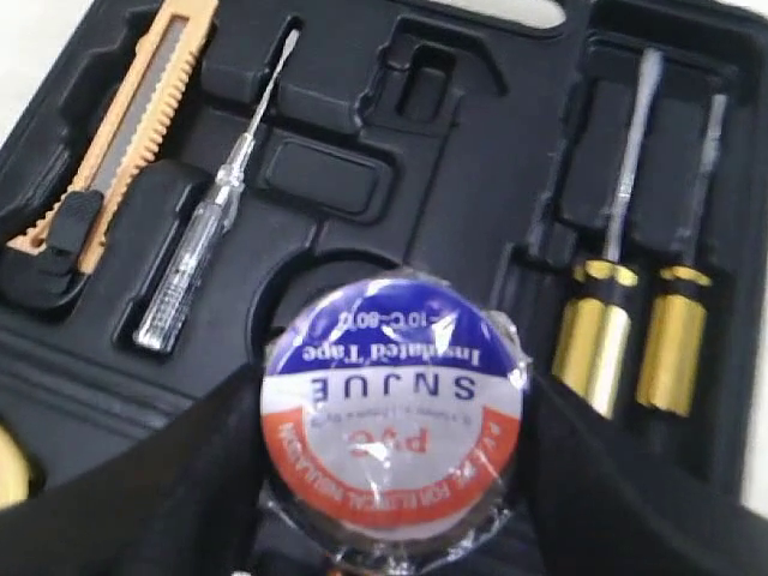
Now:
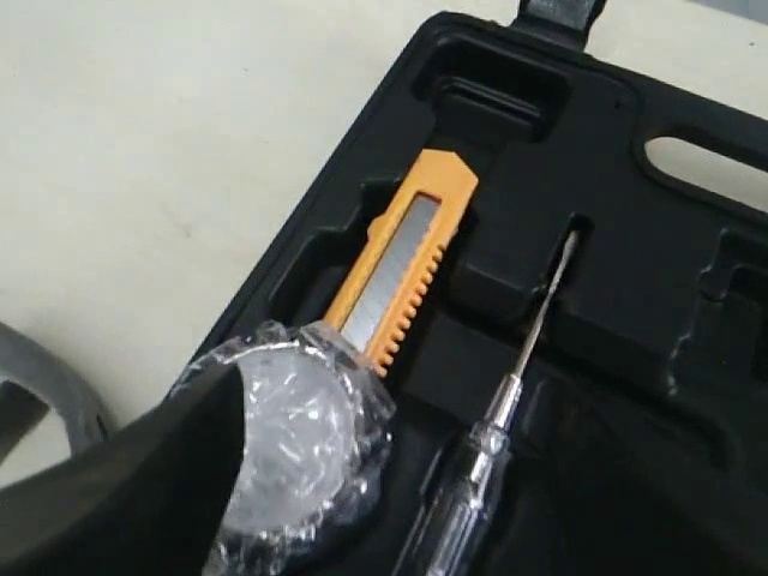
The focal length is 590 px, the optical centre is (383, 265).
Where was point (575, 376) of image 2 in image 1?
[296, 142]
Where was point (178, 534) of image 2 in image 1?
on the gripper
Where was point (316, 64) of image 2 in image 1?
out of view
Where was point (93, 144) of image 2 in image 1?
out of view
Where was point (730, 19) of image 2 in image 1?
out of view
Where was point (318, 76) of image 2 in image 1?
out of view
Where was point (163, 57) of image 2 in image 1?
out of view
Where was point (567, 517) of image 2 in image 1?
on the gripper
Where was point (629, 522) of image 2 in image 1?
on the gripper
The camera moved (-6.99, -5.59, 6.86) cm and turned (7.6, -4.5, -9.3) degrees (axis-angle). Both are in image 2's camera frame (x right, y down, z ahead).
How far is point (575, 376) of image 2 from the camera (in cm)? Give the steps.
In image 1: (296, 142)
Lens distortion: small
With the camera's turn undone = (296, 142) rotated by (-7.6, 4.5, 9.3) degrees = (358, 214)
Disparity in x = 358 - 575 = -217 px
Pixels from centre = 358 - 383 = -25 px
Depth = (focal length * move right - pixels from centre * move ahead) / disparity = (590 * (-6.99) - (-25) * 6.86) / (-217) = (-4124.1 - (-171.5)) / (-217) = -3952.6 / (-217) = 18.2 cm
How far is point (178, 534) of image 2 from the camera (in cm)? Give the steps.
In image 1: it moves with the camera, so can't triangulate
Depth: about 7.9 cm
